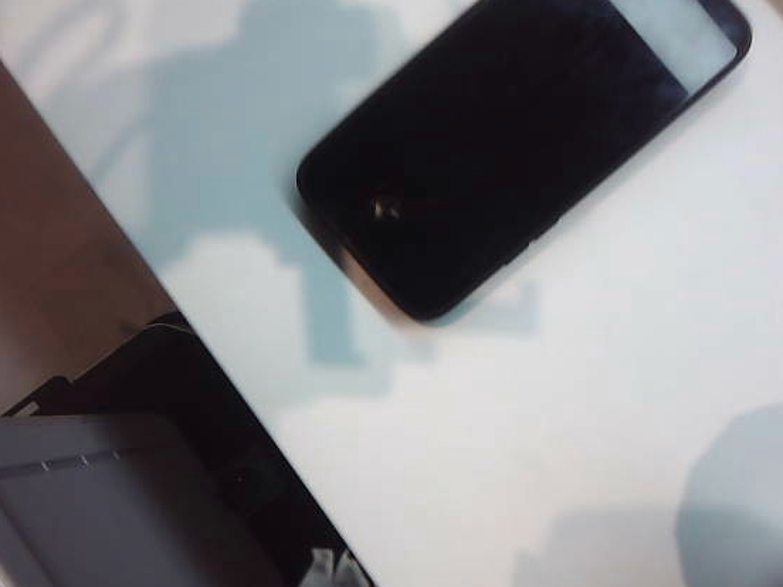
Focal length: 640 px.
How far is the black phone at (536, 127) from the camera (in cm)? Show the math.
True size ≈ 8.0 cm
Opposite edges: (449, 28), (590, 189)
Size in the image = √((590 − 449)² + (189 − 28)²) = 214 px
Distance from the camera = focal length × true size / size in the image = 640 × 8.0 / 214 = 23.9 cm
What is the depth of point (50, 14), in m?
0.27
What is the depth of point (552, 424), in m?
0.24
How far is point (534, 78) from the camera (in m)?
0.24
